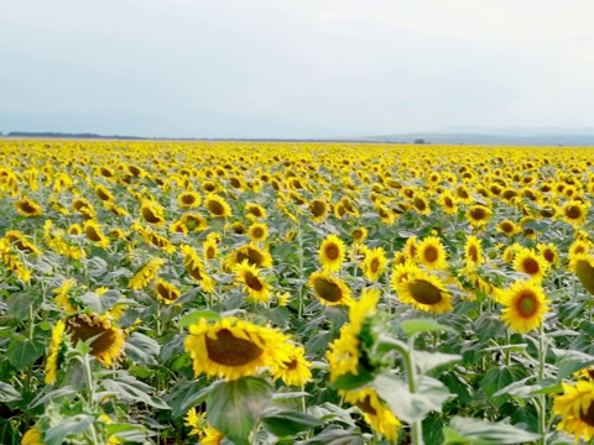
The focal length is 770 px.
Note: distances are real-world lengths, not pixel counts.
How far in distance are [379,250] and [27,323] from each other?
2205 millimetres

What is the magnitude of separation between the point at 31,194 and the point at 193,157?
11.1 metres

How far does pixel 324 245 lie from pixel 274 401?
2.80 meters

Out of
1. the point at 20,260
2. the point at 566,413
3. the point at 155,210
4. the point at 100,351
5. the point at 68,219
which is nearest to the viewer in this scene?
the point at 566,413

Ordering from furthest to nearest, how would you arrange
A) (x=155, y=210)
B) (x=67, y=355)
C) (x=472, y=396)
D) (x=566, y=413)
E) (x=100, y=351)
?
(x=155, y=210) → (x=472, y=396) → (x=100, y=351) → (x=67, y=355) → (x=566, y=413)

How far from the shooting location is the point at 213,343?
79.1 inches

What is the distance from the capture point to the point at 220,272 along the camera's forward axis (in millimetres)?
4816

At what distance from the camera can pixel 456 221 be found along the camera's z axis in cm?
829

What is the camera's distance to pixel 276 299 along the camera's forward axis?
16.5 feet

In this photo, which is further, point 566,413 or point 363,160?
point 363,160

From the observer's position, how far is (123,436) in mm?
2146

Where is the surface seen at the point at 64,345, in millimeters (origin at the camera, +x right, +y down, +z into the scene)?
(-726, 385, 2405)

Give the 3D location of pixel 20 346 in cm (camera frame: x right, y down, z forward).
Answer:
(-145, 65, 403)

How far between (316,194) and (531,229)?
4096mm

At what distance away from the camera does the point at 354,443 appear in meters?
2.10

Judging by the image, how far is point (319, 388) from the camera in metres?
3.64

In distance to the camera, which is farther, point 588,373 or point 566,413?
point 588,373

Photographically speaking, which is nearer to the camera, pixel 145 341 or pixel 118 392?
pixel 118 392

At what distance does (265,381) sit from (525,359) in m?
2.19

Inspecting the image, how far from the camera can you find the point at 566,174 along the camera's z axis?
13.2 m

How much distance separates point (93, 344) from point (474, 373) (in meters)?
1.99

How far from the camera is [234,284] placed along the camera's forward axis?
4.75 m

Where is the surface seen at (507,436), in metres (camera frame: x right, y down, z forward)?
(0.41, 0.42, 1.49)
